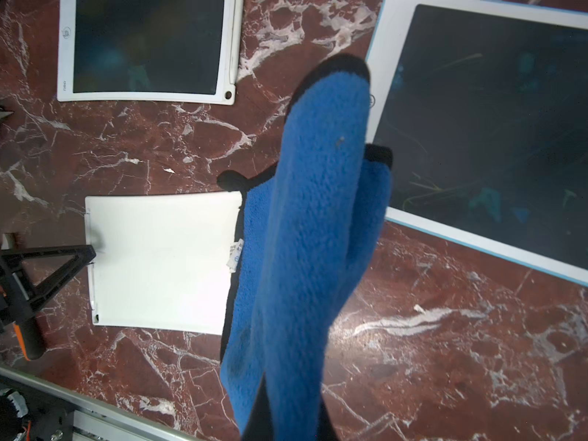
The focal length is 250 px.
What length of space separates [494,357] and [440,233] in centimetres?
11.3

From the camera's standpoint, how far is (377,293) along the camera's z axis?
0.246m

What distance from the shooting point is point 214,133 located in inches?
10.76

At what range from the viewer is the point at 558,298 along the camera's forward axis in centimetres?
21.8

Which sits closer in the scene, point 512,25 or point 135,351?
point 512,25

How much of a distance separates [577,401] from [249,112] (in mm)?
384

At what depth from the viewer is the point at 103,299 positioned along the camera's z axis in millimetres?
317

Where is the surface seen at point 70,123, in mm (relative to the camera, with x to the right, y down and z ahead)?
(-296, -120, 314)

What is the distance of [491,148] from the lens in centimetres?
21.8

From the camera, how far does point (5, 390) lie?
0.346 m

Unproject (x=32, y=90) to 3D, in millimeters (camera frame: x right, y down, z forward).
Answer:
(-359, -166, 324)

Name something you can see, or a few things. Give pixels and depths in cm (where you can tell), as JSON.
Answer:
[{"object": "white-framed tablet", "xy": [145, 49], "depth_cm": 28.1}, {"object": "blue cloth", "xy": [305, 236]}]

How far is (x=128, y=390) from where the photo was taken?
0.318 meters

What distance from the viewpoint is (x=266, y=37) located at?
0.838ft

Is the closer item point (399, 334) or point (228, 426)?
point (399, 334)

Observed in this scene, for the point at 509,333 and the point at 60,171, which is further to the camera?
the point at 60,171

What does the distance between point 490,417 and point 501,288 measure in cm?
11.1

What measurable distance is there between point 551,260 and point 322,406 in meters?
0.255
